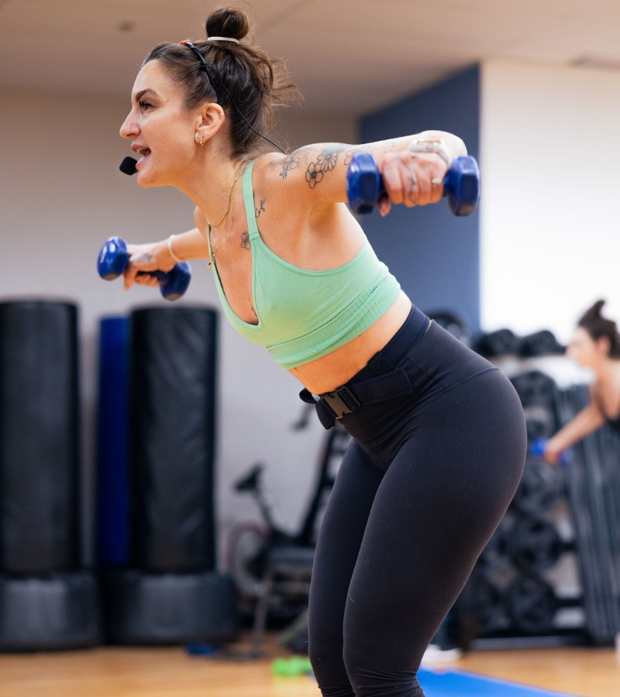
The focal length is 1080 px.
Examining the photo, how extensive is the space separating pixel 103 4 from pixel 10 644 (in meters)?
2.76

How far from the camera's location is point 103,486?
5473mm

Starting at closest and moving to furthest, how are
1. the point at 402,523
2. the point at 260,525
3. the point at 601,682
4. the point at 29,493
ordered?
the point at 402,523 < the point at 601,682 < the point at 29,493 < the point at 260,525

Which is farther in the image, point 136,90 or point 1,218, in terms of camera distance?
point 1,218

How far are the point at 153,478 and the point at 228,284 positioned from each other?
11.2 feet

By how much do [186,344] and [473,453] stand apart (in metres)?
3.69

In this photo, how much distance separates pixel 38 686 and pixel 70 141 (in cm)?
287

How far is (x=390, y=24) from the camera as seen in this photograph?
4.64 meters

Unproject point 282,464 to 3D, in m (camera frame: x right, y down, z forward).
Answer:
(-0.15, 0.65, 6.02)

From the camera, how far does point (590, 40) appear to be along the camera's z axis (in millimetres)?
4895

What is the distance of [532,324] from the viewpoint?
529 cm

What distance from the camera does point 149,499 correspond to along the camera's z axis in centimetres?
512

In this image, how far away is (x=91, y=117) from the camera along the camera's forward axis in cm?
571

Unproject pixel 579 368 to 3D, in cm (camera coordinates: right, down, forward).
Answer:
(130, 10, 520)

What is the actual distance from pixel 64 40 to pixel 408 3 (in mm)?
1543

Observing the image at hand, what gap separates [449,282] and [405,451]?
12.4 feet

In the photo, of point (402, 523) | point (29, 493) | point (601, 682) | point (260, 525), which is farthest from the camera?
point (260, 525)

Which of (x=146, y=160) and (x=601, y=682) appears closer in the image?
(x=146, y=160)

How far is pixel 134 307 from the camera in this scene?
5336mm

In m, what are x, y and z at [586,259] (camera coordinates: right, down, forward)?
(1.39, -0.45, 5.41)

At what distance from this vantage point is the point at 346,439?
18.1 feet

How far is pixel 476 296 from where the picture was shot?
521cm

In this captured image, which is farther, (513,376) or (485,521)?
(513,376)
